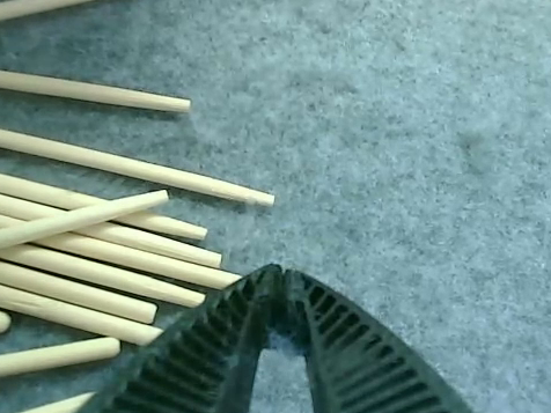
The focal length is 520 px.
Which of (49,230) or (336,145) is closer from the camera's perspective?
(49,230)

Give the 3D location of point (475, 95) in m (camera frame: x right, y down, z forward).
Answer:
(0.083, -0.046, 0.209)

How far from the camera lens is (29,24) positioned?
0.610 ft

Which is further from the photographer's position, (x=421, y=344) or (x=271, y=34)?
(x=271, y=34)

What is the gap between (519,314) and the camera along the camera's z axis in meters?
0.178

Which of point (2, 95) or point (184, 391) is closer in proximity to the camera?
point (184, 391)

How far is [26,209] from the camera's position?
159 millimetres

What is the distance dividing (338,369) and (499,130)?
0.487ft

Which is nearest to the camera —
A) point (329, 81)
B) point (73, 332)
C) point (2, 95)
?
point (73, 332)

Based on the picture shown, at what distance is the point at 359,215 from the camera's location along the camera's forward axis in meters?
0.182

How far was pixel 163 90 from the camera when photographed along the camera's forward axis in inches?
7.32

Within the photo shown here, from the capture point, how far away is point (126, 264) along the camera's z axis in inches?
6.31

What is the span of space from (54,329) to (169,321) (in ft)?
0.102

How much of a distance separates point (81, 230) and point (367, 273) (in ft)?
0.297

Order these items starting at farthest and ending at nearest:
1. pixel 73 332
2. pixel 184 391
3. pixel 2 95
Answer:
pixel 2 95
pixel 73 332
pixel 184 391

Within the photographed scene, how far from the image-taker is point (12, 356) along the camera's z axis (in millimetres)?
147

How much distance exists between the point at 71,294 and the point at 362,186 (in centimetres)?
9.9

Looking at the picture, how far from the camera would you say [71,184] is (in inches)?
6.65

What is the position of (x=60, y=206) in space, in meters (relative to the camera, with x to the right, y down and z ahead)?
(-0.064, 0.000, 0.163)

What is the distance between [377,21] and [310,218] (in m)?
0.095

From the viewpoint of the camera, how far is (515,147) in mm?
203

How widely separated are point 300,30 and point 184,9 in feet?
0.148

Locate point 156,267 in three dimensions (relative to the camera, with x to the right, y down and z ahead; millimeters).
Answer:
(-35, 18, 160)
